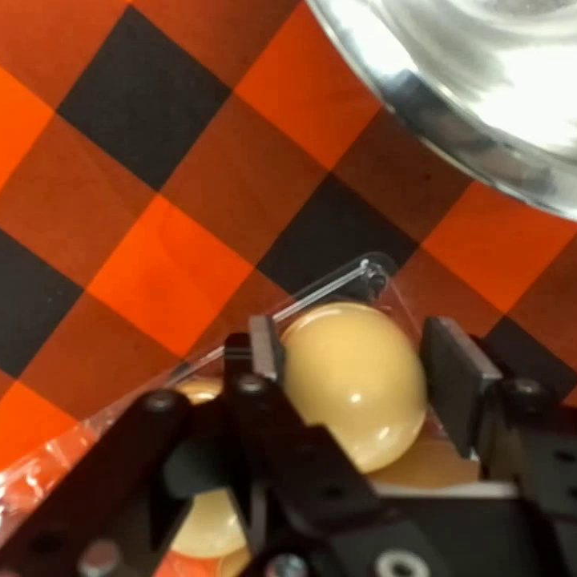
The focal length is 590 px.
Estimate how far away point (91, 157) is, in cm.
18.9
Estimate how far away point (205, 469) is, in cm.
11.7
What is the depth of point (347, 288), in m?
0.202
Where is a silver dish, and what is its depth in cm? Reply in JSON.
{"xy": [441, 132], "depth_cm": 11.7}
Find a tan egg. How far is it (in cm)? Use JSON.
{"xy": [357, 360], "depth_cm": 15.1}
